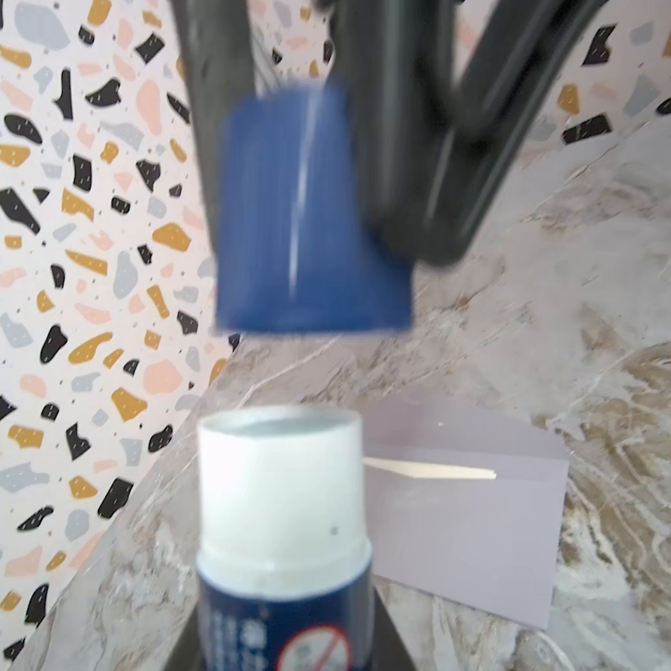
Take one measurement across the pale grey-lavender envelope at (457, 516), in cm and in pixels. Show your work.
Physical span ~ 15.3 cm
Opposite edges: (447, 598), (471, 405)
Span in the image = sqrt((471 - 447)**2 + (598 - 405)**2) = 194 px
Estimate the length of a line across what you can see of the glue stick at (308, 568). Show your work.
Physical span ~ 2.3 cm
Opposite edges: (198, 570), (369, 567)
Span in the image = sqrt((369 - 198)**2 + (570 - 567)**2) = 171 px
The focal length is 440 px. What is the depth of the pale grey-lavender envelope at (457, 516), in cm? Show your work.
Distance = focal length * physical span / span in the image = 440 * 15.3 / 194 = 34.7 cm
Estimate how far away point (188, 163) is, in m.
0.699
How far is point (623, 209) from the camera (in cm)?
44.1
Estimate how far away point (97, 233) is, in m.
0.613
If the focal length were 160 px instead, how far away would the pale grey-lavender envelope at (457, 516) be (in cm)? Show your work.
Distance = focal length * physical span / span in the image = 160 * 15.3 / 194 = 12.6 cm
